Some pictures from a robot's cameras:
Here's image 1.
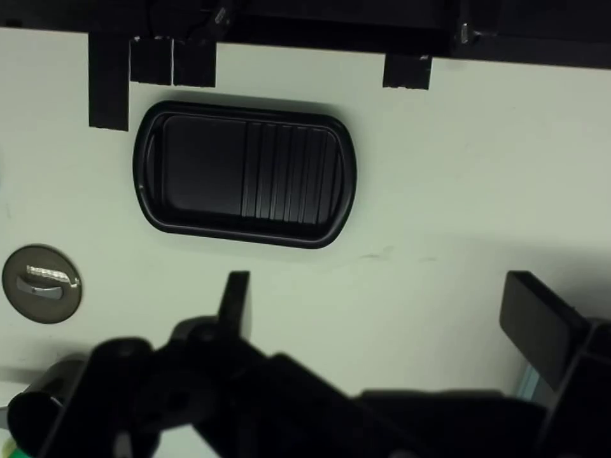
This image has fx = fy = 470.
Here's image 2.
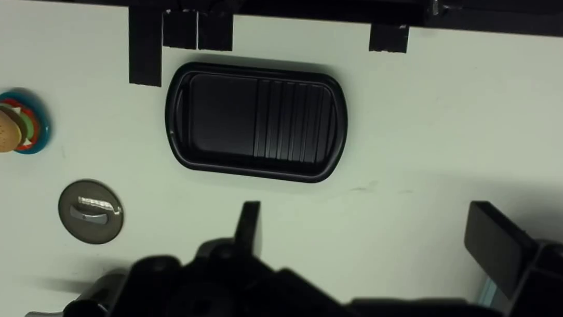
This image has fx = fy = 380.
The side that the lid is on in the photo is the left.
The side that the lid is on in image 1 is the left.
